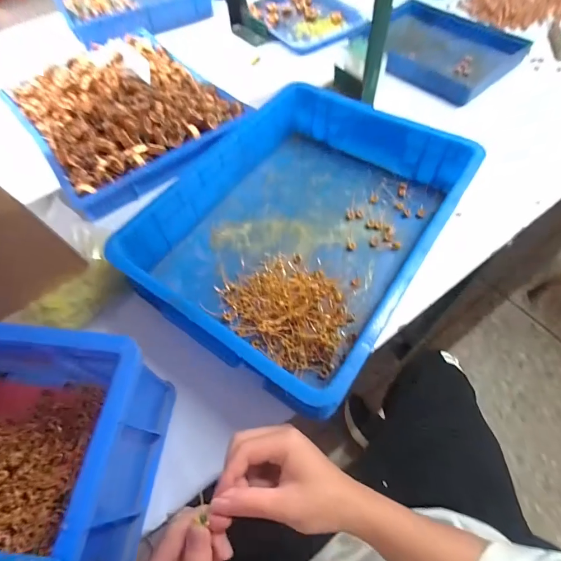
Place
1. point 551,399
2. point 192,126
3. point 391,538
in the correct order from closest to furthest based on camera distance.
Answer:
point 391,538
point 192,126
point 551,399

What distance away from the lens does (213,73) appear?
2.417 ft

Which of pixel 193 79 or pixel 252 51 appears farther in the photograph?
pixel 252 51

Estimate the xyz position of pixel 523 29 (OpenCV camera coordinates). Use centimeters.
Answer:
(55.3, -57.2, 78.3)

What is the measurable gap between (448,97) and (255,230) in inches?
18.40

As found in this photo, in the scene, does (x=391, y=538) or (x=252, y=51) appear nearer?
(x=391, y=538)

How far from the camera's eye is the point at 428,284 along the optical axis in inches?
19.11

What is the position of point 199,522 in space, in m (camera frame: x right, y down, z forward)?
(-0.062, 0.187, 0.263)

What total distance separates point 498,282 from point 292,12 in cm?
106.5

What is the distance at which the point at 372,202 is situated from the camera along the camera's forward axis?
1.753 feet

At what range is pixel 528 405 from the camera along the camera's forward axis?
40.31 inches

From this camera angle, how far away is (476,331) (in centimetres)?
116.1

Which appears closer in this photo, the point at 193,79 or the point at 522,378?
the point at 193,79

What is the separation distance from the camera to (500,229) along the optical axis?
52.5cm

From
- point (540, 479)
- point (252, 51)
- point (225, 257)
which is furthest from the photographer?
point (540, 479)

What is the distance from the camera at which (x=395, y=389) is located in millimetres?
665

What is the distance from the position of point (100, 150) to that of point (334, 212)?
386mm

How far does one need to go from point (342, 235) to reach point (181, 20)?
29.88 inches

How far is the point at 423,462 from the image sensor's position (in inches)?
22.69

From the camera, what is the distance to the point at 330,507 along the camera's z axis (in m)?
0.278

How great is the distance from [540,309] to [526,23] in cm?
85.0

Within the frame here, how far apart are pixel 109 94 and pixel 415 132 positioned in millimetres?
506

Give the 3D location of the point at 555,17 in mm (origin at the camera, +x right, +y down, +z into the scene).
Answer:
(636, -610, 797)
